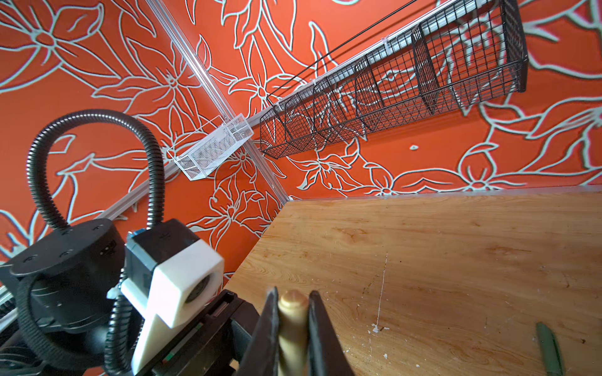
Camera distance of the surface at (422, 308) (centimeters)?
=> About 39.7 centimeters.
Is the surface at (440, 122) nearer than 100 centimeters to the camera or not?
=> Yep.
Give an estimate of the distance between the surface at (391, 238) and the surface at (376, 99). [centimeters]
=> About 33.5 centimeters.
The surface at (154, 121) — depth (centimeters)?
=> About 70.8 centimeters.
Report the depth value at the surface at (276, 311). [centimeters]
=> About 7.9 centimeters.
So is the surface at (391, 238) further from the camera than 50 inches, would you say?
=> Nope.
